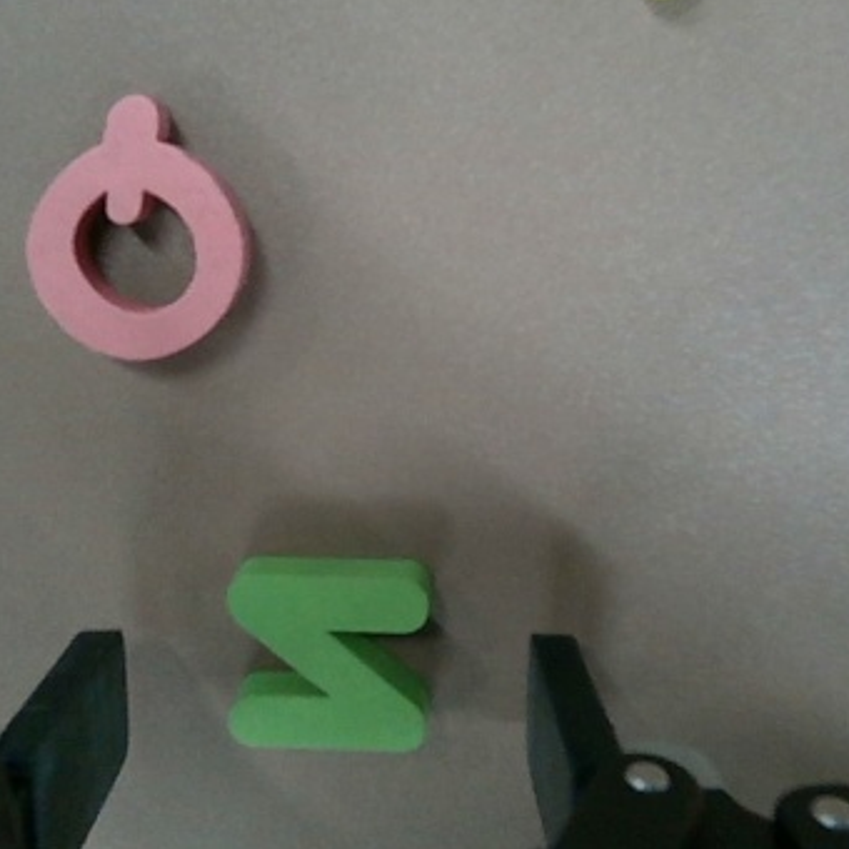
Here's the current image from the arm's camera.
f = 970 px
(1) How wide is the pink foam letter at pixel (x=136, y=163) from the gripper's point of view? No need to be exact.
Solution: Approximately 3 cm
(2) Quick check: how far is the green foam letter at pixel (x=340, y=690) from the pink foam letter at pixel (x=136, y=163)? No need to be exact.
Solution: Approximately 9 cm
